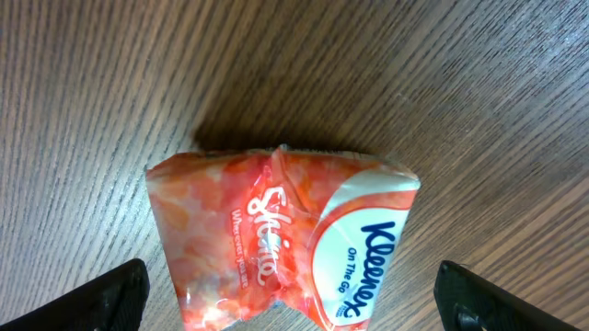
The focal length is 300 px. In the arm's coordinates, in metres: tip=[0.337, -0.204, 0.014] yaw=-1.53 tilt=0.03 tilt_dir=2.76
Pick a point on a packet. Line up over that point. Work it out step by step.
Packet: at (281, 220)
Where the gripper would land: (291, 274)
Gap right in the image ~ -0.003 m
Gap up in the image ~ 0.023 m
Image right, in the arm's axes = (cos(yaw), sin(yaw)) = (cos(-1.53), sin(-1.53)) = (0.041, -0.999)
Image up, in the arm's axes = (-sin(yaw), cos(yaw)) = (0.999, 0.041)
Move = gap right * image right + gap up * image up = -0.003 * (0.041, -0.999) + 0.023 * (0.999, 0.041) = (0.023, 0.004) m
Goal = tip + move = (0.337, -0.204) + (0.023, 0.004) = (0.360, -0.200) m
Length of the move = sqrt(0.023**2 + 0.004**2) = 0.023 m
Lined up to begin with (within 0.02 m)? 0.023 >= 0.02, so no
